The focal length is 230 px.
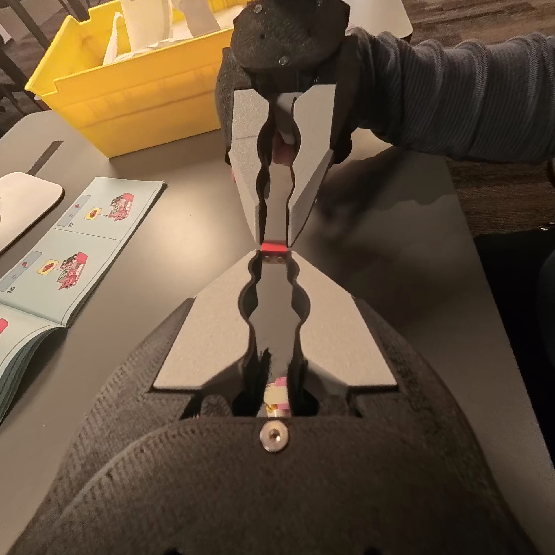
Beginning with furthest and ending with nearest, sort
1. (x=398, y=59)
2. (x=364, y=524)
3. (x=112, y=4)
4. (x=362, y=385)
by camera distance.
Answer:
(x=112, y=4), (x=398, y=59), (x=362, y=385), (x=364, y=524)

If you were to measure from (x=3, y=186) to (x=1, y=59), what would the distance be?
7.150 ft

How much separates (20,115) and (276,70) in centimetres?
350.6

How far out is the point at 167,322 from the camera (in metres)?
0.083

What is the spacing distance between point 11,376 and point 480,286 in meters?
0.382

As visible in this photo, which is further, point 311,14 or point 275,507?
point 311,14

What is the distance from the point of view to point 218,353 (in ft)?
0.238

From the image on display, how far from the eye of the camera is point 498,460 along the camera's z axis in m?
0.132

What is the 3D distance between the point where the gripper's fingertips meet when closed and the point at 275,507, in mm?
124

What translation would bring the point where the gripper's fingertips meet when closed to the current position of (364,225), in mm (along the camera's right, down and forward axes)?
(83, -35, 71)

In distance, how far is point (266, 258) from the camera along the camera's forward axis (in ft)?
0.482

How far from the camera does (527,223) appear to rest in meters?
0.927

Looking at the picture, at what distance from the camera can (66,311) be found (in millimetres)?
226

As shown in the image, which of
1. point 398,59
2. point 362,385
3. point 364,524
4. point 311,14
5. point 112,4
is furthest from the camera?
point 112,4

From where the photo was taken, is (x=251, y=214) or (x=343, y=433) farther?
(x=251, y=214)

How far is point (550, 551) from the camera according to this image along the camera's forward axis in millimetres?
114

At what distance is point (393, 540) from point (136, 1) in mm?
487

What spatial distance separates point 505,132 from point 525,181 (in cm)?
122.7

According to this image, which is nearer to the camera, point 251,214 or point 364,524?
point 364,524

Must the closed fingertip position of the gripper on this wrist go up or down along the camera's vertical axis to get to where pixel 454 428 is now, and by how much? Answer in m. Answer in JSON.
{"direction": "down", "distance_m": 0.051}

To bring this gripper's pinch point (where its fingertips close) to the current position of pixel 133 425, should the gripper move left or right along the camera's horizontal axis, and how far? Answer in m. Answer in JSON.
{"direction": "left", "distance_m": 0.034}

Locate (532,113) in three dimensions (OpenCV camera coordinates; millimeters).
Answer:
(211, -135, 192)

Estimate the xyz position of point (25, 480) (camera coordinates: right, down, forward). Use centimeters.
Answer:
(-18.0, 14.6, 16.7)

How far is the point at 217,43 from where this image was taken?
252 mm

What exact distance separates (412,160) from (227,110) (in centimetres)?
20.3

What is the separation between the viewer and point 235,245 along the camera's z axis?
0.778 feet

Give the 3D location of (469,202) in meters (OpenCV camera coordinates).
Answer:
(0.833, -0.327, 1.011)
